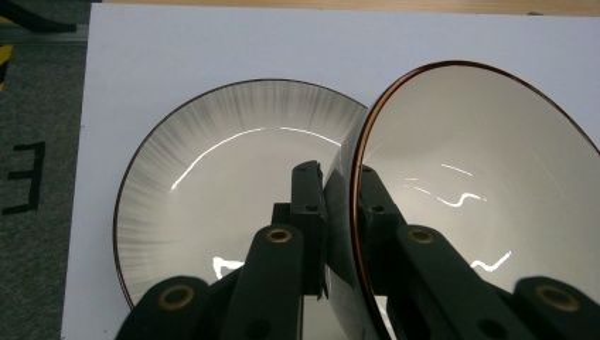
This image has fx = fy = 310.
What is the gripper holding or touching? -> A bowl with a brown rim
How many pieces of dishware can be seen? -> There are two pieces of dishware.
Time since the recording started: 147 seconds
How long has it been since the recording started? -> 147 seconds
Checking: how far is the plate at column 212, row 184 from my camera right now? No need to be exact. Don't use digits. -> one hundred ninety-five millimetres
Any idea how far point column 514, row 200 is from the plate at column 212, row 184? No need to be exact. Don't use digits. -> one hundred fifty-eight millimetres
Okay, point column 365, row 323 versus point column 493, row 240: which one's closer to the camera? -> point column 365, row 323
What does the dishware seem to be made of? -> It seems to be made of glazed ceramic.
